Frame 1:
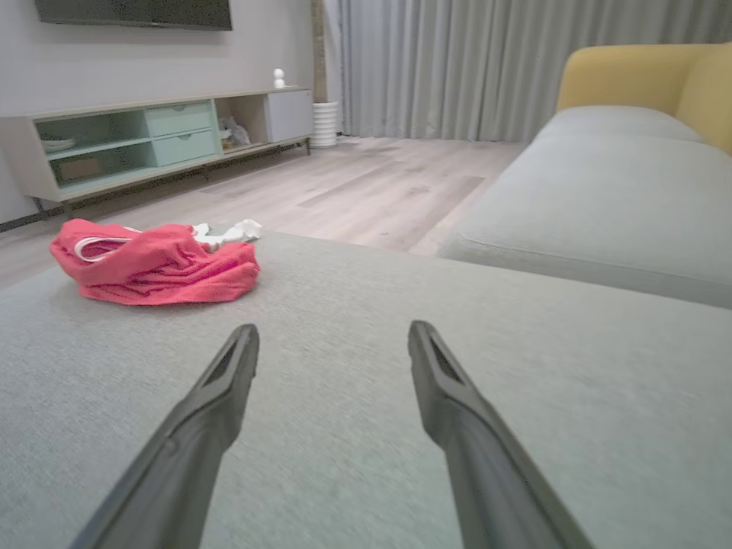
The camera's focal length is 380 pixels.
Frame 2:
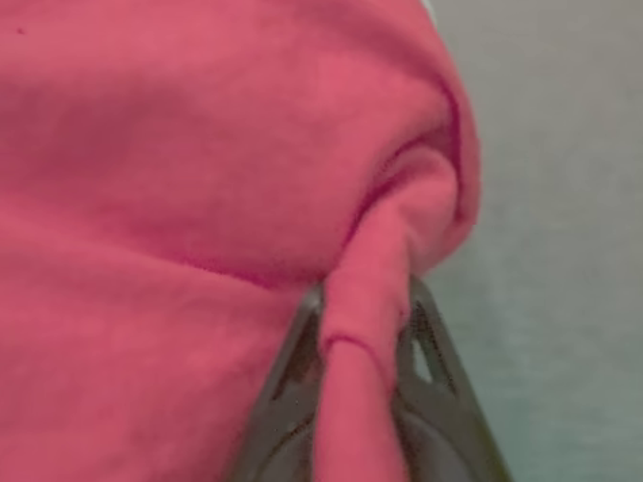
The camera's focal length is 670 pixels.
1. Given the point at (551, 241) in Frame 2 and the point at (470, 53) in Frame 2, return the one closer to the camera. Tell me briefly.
The point at (551, 241) in Frame 2, by the look of it.
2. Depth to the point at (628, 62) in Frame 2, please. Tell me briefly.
Estimated at 0.25 m.
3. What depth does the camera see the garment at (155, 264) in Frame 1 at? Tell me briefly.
Approximately 0.34 m.
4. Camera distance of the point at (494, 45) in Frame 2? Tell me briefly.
0.24 m or so.
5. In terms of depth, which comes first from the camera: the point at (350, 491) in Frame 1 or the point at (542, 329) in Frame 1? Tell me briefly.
Pretty sure it's the point at (350, 491) in Frame 1.
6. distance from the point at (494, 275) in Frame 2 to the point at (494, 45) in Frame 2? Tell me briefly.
It comes to 0.10 m.
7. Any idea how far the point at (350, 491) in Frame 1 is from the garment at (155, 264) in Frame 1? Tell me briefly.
About 0.28 m apart.
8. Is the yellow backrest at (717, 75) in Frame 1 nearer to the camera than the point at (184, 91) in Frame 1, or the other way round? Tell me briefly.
The yellow backrest at (717, 75) in Frame 1 is nearer.
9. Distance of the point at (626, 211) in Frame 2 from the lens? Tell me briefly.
It's about 0.20 m away.
